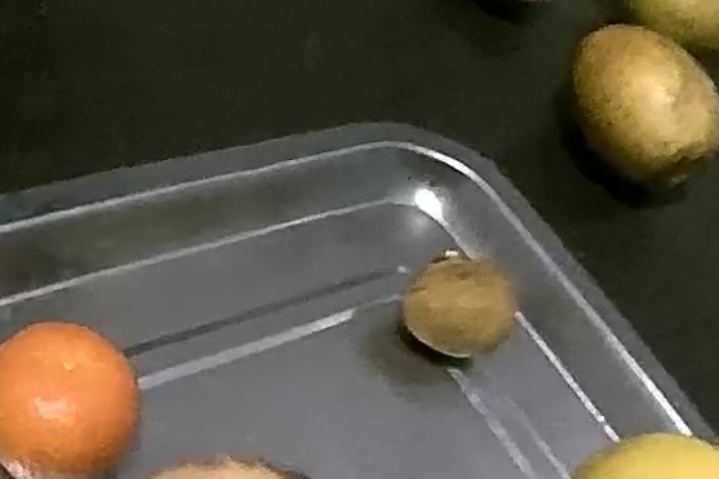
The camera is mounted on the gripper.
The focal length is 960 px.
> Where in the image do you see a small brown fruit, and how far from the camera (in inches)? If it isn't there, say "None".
(458, 302), 9.3 inches
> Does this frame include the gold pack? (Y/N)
N
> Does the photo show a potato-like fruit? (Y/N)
Y
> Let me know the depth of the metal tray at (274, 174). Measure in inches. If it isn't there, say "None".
10.4 inches
